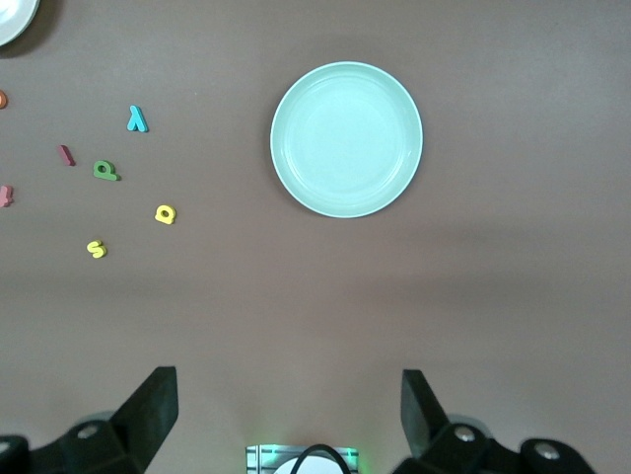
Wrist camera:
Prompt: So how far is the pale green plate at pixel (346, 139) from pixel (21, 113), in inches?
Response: Estimated: 17.5 in.

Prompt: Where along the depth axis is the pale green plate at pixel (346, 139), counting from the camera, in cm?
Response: 51.7 cm from the camera.

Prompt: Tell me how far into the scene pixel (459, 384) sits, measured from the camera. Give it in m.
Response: 0.628 m from the camera.

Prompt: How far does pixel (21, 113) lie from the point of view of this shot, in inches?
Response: Its depth is about 20.2 in.

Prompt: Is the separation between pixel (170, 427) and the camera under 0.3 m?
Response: yes

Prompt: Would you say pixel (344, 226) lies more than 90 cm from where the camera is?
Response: no

